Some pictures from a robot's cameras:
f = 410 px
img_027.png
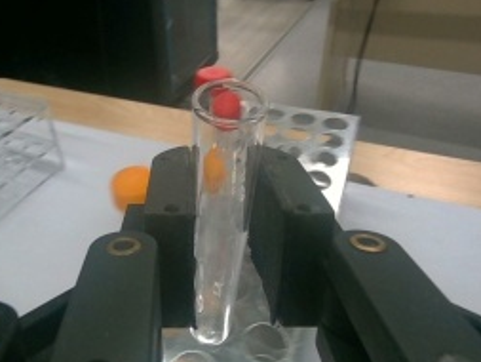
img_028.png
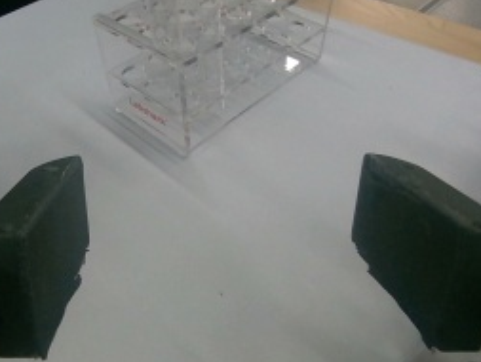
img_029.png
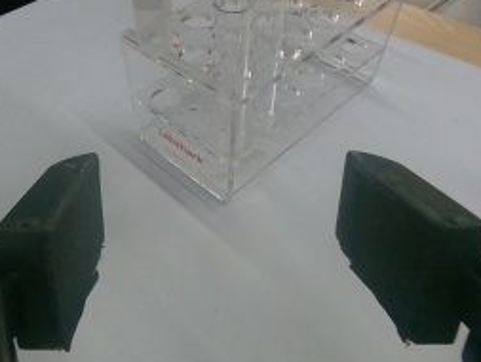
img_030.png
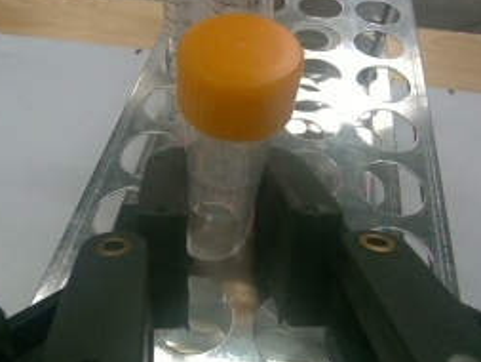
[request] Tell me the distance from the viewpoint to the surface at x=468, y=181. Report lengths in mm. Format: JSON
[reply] {"answer_mm": 228}
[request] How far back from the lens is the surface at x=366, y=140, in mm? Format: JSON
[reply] {"answer_mm": 134}
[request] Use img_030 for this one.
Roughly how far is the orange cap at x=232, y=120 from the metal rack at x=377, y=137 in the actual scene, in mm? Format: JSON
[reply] {"answer_mm": 86}
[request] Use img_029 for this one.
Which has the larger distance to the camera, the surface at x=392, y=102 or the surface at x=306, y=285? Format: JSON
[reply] {"answer": "surface at x=392, y=102"}
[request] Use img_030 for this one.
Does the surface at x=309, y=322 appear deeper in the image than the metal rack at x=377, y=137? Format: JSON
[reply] {"answer": false}
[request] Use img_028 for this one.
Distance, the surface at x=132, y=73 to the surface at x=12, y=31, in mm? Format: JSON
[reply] {"answer_mm": 213}
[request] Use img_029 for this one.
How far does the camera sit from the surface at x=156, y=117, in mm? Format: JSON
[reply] {"answer_mm": 233}
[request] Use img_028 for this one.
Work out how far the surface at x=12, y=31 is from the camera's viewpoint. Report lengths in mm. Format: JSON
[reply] {"answer_mm": 383}
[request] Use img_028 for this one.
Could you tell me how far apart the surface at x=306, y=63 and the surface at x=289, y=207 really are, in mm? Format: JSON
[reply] {"answer_mm": 148}
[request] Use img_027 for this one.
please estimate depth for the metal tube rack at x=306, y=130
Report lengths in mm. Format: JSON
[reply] {"answer_mm": 309}
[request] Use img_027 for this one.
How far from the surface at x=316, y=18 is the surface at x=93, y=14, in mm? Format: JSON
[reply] {"answer_mm": 1920}
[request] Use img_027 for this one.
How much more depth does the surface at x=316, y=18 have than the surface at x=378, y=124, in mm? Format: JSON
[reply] {"answer_mm": 1066}
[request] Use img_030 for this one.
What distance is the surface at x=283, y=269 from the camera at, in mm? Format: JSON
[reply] {"answer_mm": 81}
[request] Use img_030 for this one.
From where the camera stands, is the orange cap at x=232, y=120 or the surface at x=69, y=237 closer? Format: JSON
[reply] {"answer": "orange cap at x=232, y=120"}
